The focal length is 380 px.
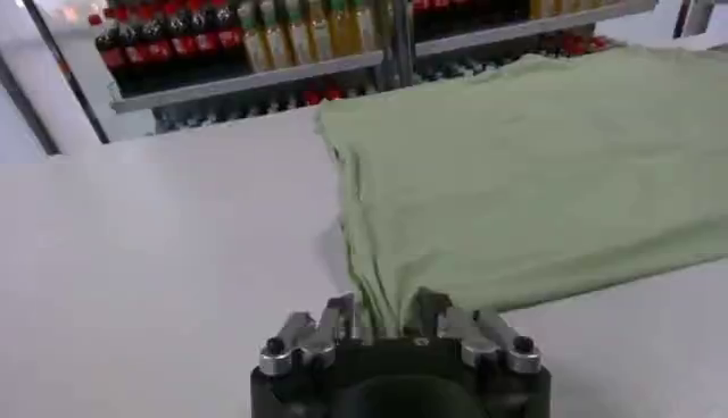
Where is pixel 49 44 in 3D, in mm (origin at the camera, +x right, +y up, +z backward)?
(-851, 457, -1006)

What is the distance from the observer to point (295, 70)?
2.856ft

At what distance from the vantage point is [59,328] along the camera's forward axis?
23.6 centimetres

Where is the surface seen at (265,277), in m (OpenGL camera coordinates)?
(-0.066, -0.042, -0.249)

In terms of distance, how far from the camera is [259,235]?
0.286m

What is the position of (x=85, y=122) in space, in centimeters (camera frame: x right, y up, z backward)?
(-131.4, 43.3, -175.3)

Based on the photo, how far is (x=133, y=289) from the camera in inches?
10.21

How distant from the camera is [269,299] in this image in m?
0.233

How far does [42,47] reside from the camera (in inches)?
62.07

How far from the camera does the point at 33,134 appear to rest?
5.560 feet

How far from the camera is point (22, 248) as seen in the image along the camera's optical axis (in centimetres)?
31.4

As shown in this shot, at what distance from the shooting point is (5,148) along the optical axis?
1.704 m

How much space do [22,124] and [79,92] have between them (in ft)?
2.904

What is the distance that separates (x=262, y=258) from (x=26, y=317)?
15.7 centimetres
